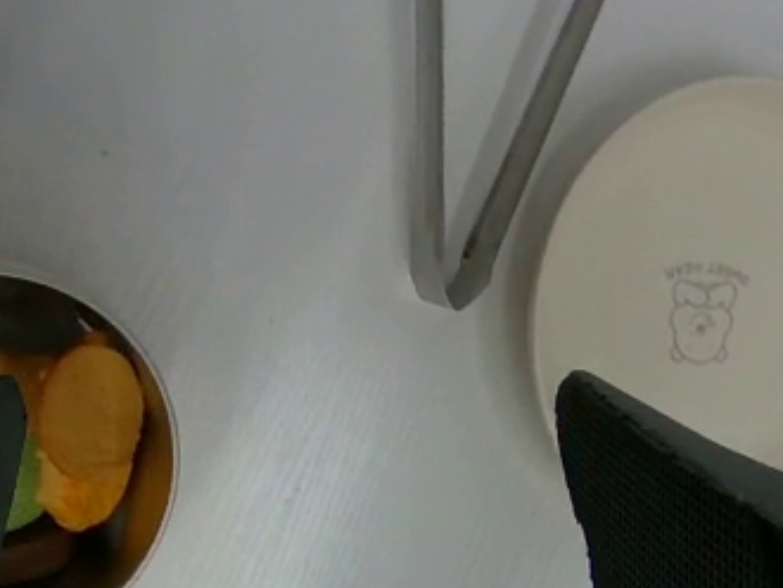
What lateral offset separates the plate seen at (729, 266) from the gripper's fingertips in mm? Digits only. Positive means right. 196
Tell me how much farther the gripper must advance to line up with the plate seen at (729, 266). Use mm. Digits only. 184
